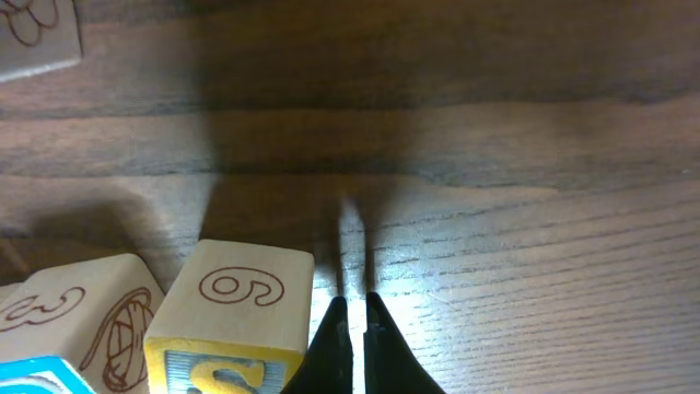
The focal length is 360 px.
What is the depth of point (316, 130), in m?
0.08
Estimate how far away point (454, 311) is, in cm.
10.4
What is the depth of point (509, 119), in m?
0.08
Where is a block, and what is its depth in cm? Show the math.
Pixel: (226, 335)
Opposite edges: (156, 314), (308, 326)
Apparent span = √((308 - 156)² + (326 - 314)²) = 152 px
Physical span ≈ 3.1 cm
Depth = focal length × physical span / apparent span = 360 × 3.1 / 152 = 7.3 cm
